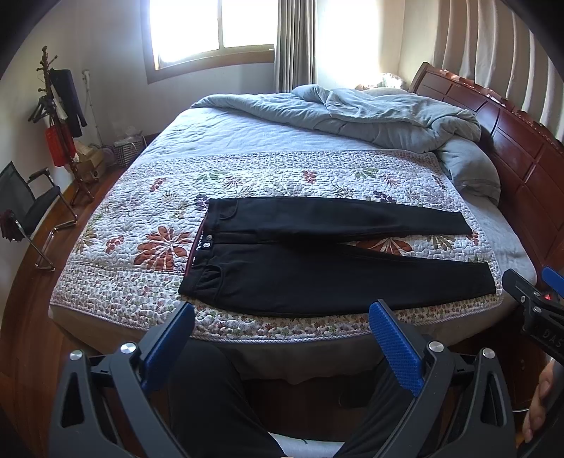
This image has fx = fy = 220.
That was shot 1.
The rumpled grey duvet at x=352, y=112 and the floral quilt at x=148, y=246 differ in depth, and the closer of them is the floral quilt.
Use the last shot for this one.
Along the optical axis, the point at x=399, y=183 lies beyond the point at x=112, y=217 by 12 cm.
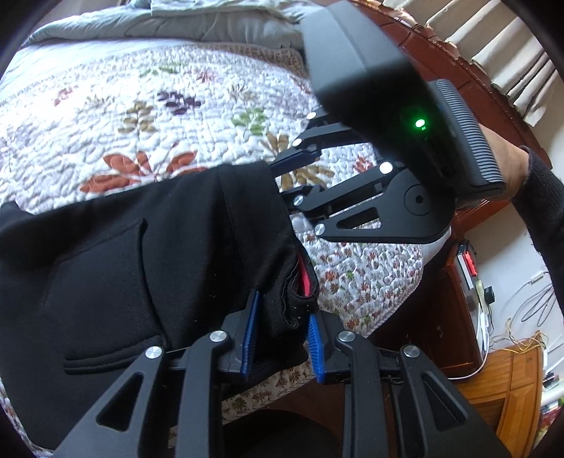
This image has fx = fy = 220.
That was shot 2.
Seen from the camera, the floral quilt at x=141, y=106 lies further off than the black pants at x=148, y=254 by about 12 cm.
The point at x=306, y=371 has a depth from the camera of 20 cm.
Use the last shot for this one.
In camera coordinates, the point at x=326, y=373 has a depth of 6 cm.
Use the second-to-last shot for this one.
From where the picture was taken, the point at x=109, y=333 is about 39 cm away.
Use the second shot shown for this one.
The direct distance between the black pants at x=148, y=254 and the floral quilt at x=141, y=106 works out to 28 cm.
